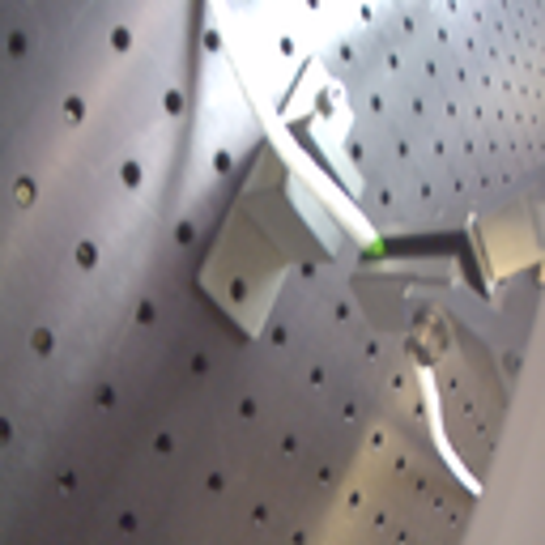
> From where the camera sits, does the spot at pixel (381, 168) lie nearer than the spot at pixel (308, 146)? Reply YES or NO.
NO.
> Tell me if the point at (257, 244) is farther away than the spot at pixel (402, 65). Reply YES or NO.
NO.
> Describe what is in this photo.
A slightly blurry, tilted view shows a grey metal surface covered in a grid of small holes. Metal brackets or blocks sit on it, and a white cable runs down to a black part beside them. A second piece of white cable comes out of a round metal fitting, and a plain greyish surface fills the lower right corner.
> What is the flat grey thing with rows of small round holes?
A perforated metal board or tabletop
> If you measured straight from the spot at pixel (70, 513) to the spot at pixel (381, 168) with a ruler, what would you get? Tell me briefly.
About 17.5 centimetres, straight-line.
